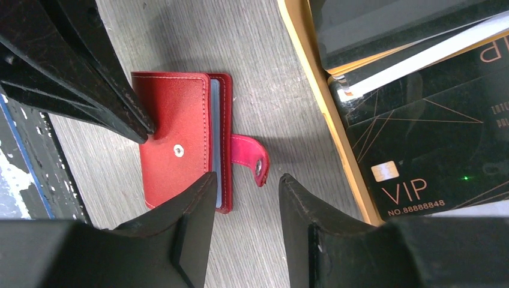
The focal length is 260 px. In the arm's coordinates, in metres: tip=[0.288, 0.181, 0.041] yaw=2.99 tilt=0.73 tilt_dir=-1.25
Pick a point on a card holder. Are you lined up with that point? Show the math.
Card holder: pixel (193, 147)
Spot straight below the gripper: (257, 168)
Error right in the picture ≈ -0.041 m
Error up in the picture ≈ 0.012 m
Picture right, in the arm's axes = (cos(yaw), sin(yaw)) = (cos(2.99), sin(2.99)) = (-0.989, 0.151)
Picture up, in the arm's axes = (-sin(yaw), cos(yaw)) = (-0.151, -0.989)
Move = error right * picture right + error up * picture up = -0.041 * (-0.989, 0.151) + 0.012 * (-0.151, -0.989) = (0.039, -0.018) m
Goal = tip + move = (0.288, 0.181) + (0.039, -0.018) = (0.327, 0.163) m
Distance to move = sqrt(0.039^2 + (-0.018)^2) = 0.043 m
Lined up (within 0.02 m)? 0.043 >= 0.02, so no
